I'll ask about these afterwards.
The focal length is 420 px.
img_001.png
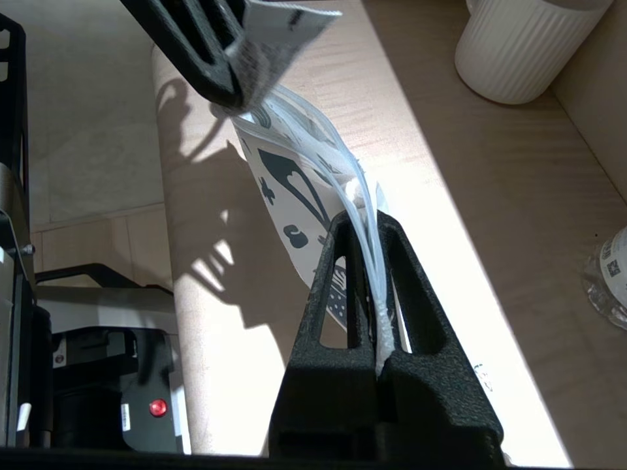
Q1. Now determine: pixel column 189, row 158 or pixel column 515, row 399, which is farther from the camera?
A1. pixel column 189, row 158

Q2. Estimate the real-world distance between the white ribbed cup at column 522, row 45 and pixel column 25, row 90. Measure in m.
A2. 0.502 m

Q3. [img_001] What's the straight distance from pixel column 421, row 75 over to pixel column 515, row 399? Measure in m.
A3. 0.278 m

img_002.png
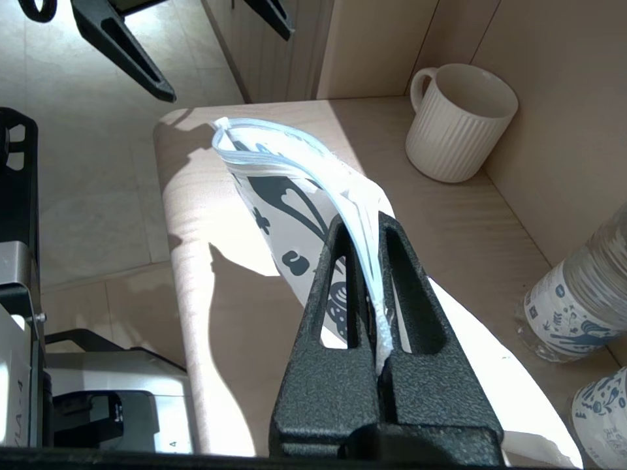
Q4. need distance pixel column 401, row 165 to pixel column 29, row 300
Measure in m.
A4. 0.412 m

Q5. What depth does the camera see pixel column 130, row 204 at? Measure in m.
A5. 1.325 m

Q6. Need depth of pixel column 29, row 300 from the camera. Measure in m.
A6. 0.426 m

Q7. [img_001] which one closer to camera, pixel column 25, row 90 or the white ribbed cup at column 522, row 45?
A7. the white ribbed cup at column 522, row 45

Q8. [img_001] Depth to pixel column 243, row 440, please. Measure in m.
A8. 0.227 m

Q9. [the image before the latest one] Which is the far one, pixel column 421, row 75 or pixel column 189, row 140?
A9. pixel column 421, row 75

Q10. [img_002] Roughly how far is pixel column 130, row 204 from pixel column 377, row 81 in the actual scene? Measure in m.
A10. 1.031 m

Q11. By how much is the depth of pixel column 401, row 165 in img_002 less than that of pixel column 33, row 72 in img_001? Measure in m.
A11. 0.892 m

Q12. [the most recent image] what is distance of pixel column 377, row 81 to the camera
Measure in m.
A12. 0.528 m

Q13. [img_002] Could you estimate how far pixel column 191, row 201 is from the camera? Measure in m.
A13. 0.403 m

